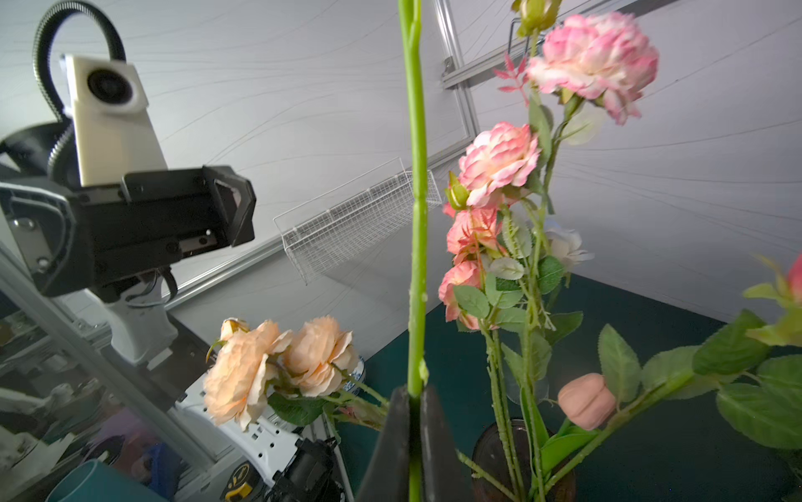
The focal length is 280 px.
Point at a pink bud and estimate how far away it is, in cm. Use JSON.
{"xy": [586, 400], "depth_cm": 22.5}
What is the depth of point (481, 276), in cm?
28.2
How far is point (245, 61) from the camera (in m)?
0.59
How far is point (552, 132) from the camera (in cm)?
19.4
